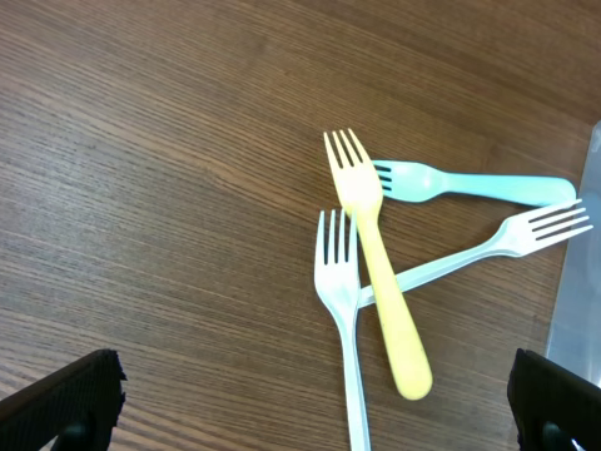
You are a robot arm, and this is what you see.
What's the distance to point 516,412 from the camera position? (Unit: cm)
9.0cm.
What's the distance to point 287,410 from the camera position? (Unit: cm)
21.8cm.
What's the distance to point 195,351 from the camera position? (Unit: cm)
21.6cm.
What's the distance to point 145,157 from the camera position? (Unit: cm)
23.0cm.
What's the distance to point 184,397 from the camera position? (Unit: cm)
21.1cm.
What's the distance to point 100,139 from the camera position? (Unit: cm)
22.7cm.
